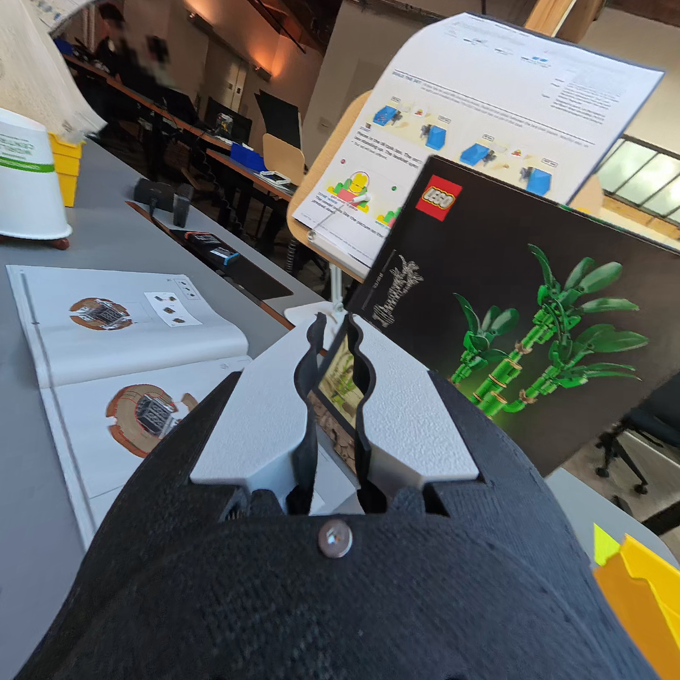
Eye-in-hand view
For this image, determine the depth of the dark set box located at column 515, row 294. Give it in inches.
7.3
Which has the lower depth value, the surface at column 369, row 58 or the surface at column 117, row 277?
surface at column 117, row 277
Quick one: the surface at column 595, row 640 or the surface at column 190, row 363, which is farther out from the camera?
surface at column 190, row 363
For my depth test, please say which of the surface at column 352, row 398 and the surface at column 486, row 358 is the farther object.
surface at column 352, row 398
Give me the depth of the surface at column 233, row 366. Give it in inches.
12.6
Tell me the distance between the surface at column 369, row 58 and the dark set box located at column 515, row 294. Give it in inches.
217.5
